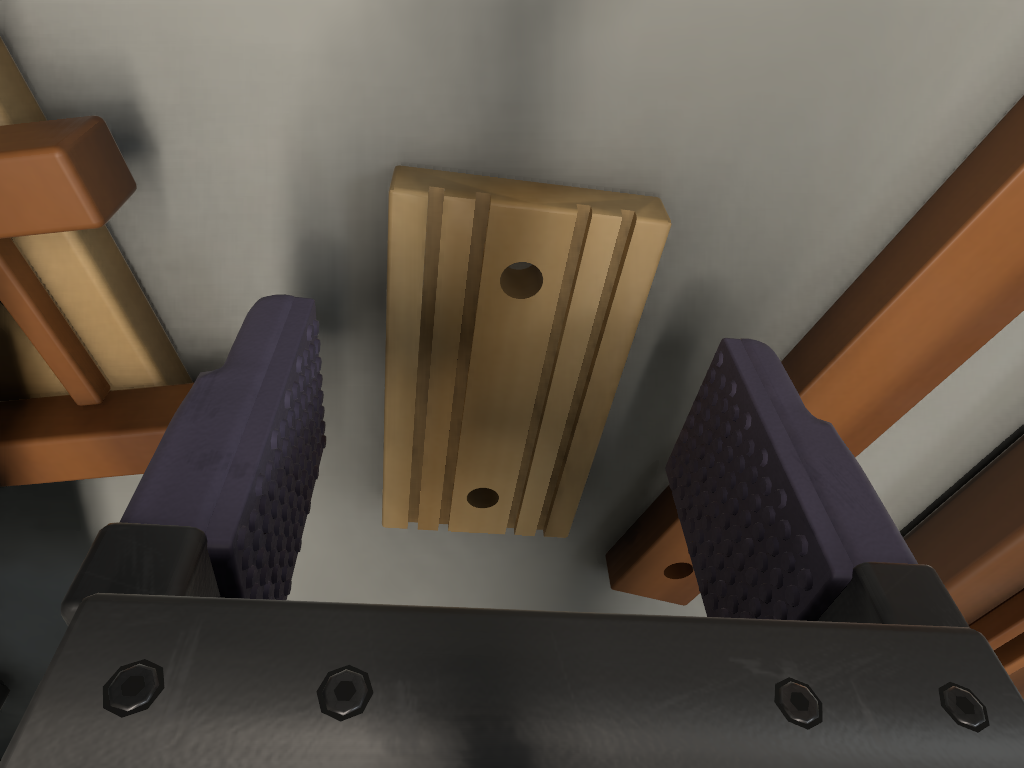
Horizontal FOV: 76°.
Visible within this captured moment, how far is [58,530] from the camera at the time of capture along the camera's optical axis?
20.5cm

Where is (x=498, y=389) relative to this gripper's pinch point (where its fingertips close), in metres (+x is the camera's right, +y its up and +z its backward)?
(-0.003, 0.000, -0.025)

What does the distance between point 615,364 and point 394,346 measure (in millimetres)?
51

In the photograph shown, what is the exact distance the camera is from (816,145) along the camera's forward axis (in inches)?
5.19

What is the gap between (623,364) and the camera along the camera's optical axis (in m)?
0.15

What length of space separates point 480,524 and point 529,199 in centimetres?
10.1

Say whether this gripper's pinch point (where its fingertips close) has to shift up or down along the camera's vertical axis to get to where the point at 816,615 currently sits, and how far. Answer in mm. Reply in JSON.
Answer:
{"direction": "down", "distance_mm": 31}

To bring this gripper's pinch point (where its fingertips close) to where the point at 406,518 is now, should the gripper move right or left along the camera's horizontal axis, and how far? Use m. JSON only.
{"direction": "left", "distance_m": 0.031}

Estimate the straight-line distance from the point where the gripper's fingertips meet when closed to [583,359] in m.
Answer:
0.03

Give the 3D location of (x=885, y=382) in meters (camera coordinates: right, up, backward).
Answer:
(0.090, 0.000, -0.157)

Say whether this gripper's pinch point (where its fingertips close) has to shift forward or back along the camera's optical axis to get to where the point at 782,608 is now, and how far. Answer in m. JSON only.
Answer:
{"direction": "back", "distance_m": 0.036}

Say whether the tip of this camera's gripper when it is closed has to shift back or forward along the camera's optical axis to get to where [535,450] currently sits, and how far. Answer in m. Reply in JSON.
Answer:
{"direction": "forward", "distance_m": 0.040}

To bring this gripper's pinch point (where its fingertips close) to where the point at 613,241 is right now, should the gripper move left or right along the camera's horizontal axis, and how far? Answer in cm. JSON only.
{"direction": "right", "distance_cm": 2.0}

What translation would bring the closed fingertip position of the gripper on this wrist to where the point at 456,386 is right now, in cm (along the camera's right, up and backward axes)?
(-1.4, 0.1, -2.8)

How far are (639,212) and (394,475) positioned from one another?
9.4cm

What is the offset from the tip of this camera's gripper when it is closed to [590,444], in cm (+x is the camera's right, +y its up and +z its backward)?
(2.1, -1.4, -3.9)

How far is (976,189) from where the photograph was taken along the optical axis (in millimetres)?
130

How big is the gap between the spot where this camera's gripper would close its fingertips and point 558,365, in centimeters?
2.4

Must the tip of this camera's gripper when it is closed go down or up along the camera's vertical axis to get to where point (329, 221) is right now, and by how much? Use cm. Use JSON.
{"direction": "up", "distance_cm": 3.7}

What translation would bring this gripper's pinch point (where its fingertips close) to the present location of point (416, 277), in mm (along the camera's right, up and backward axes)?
(-20, 24, -4)
